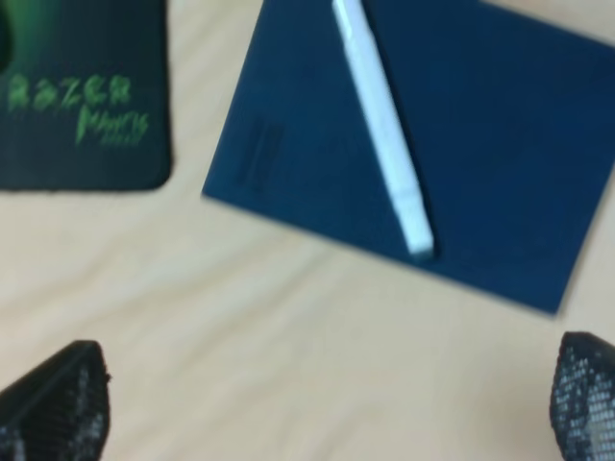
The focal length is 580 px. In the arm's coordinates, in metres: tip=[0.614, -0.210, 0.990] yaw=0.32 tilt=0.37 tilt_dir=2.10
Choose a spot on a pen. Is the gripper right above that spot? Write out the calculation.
Pen: pixel (368, 74)
Going straight down, the gripper lands at: (330, 267)
Gap right in the picture ≈ 0.020 m
Gap up in the picture ≈ 0.110 m
Picture right, in the arm's axes = (cos(yaw), sin(yaw)) = (cos(0.32), sin(0.32)) = (0.949, 0.315)
Picture up, in the arm's axes = (-sin(yaw), cos(yaw)) = (-0.315, 0.949)
Move = gap right × picture right + gap up × picture up = 0.020 × (0.949, 0.315) + 0.110 × (-0.315, 0.949) = (-0.016, 0.111) m
New position = tip + move = (0.614, -0.210) + (-0.016, 0.111) = (0.598, -0.099) m
Distance to move = √((-0.016)² + 0.111²) = 0.112 m
Lined up (within 0.02 m)? 0.112 ≥ 0.02, so no
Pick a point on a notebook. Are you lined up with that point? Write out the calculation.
Notebook: pixel (504, 95)
Going straight down, the gripper lands at: (330, 267)
Gap right in the picture ≈ 0.098 m
Gap up in the picture ≈ 0.100 m
Picture right, in the arm's axes = (cos(yaw), sin(yaw)) = (cos(0.32), sin(0.32)) = (0.949, 0.315)
Picture up, in the arm's axes = (-sin(yaw), cos(yaw)) = (-0.315, 0.949)
Move = gap right × picture right + gap up × picture up = 0.098 × (0.949, 0.315) + 0.100 × (-0.315, 0.949) = (0.062, 0.126) m
New position = tip + move = (0.614, -0.210) + (0.062, 0.126) = (0.676, -0.084) m
Distance to move = √(0.062² + 0.126²) = 0.140 m
Lined up (within 0.02 m)? 0.140 ≥ 0.02, so no
